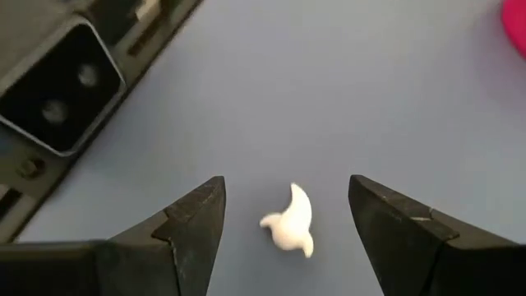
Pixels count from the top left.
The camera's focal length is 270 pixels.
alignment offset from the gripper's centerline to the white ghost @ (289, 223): 0cm right / 2cm down
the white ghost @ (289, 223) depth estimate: 12cm
